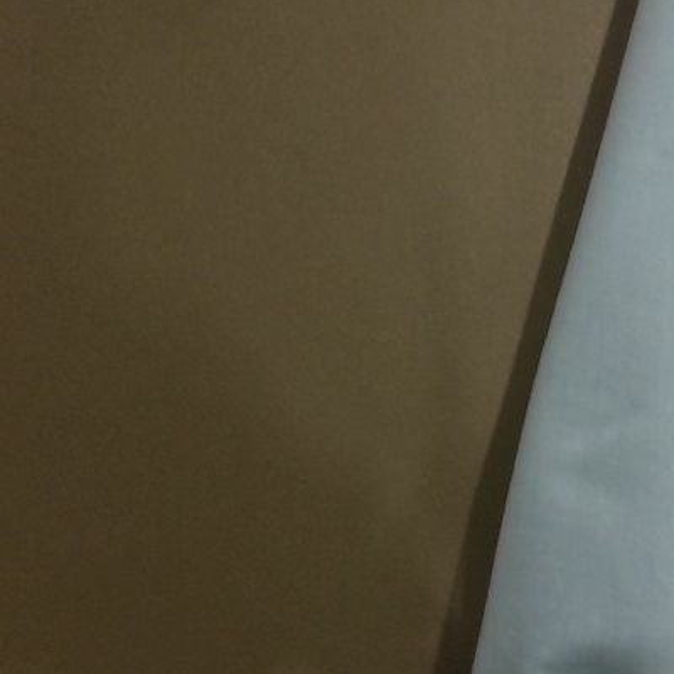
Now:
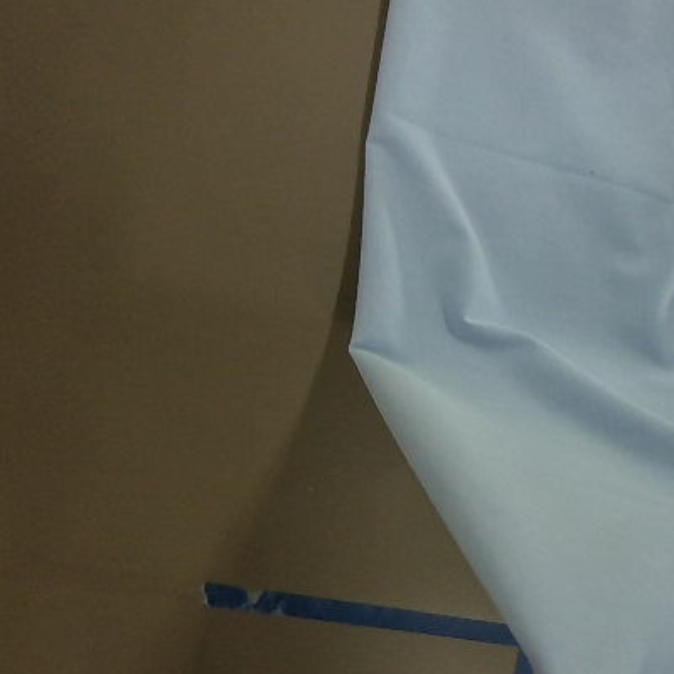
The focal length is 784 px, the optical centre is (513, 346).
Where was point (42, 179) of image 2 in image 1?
out of view
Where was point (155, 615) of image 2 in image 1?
out of view
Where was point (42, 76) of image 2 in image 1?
out of view
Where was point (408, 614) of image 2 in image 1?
out of view
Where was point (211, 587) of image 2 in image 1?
out of view
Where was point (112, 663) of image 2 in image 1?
out of view
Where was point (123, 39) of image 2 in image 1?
out of view
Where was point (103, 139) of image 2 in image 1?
out of view
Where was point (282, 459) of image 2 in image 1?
out of view
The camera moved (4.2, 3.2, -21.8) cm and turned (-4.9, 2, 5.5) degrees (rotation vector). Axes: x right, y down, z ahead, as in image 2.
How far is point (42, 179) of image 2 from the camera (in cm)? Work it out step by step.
Match in image 1: out of view, so can't triangulate
Depth ≈ 33.4 cm
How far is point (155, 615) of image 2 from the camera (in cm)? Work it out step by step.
Match in image 1: out of view, so can't triangulate
Depth ≈ 34.2 cm
